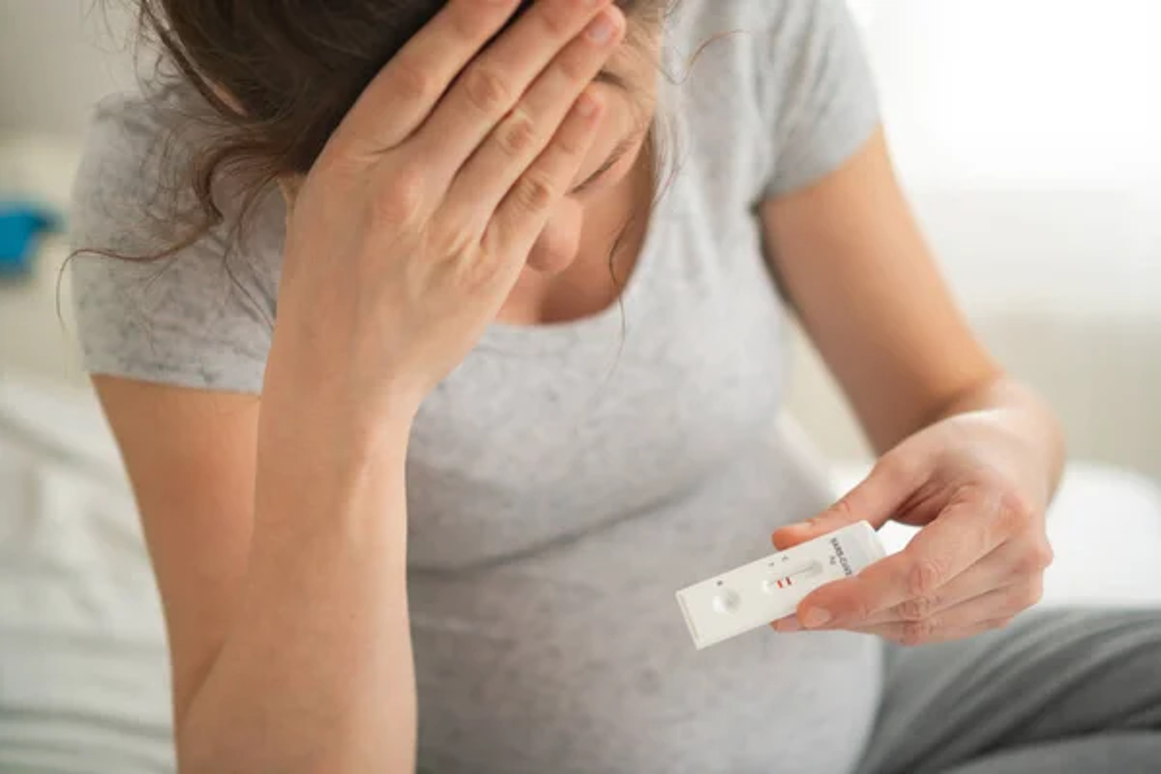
To fit around the white plastic test device located at column 774, row 583, the fingers should spread 19mm.
The real-world length of the white plastic test device located at column 774, row 583 comes to approximately 66mm.
The estimated depth of the white plastic test device located at column 774, row 583 from the camera is 507mm.
